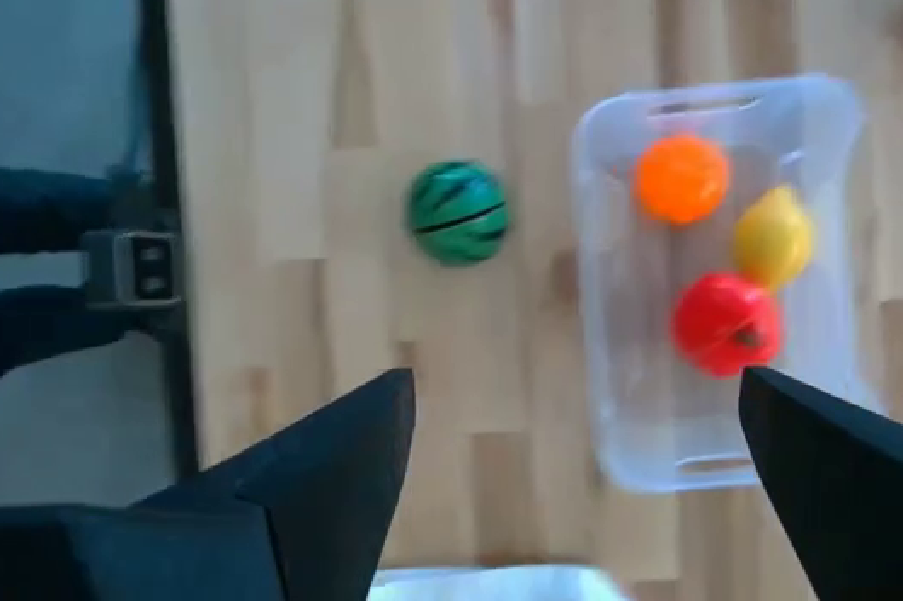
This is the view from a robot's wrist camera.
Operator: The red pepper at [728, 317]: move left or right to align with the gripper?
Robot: left
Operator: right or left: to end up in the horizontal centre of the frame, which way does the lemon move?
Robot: left
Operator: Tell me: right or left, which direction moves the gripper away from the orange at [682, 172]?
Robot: left
